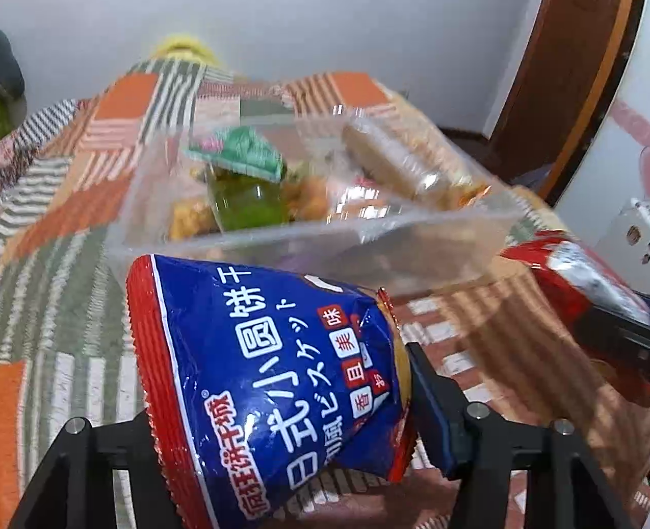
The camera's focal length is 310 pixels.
(1) Let me check the distance from the blue biscuit bag at (270,372) to the point at (384,26). In centimetres, please. Just the number.
Solution: 182.6
(2) Need depth of the point at (384,26) from the camera. In centimetres, please. Just the number.
Solution: 130.8
(3) Which is closer: the blue biscuit bag at (270,372), the point at (451,313)?
Solution: blue biscuit bag at (270,372)
(4) Depth estimate for the point at (206,51), please. In centimetres, please. Just the number.
Solution: 115.4
(5) Depth-wise, the point at (522,130) or the point at (491,354): which comes first?
Solution: point at (491,354)
(6) Camera-to-point at (514,344) range, in centimetres? Just the number.
Solution: 18.7
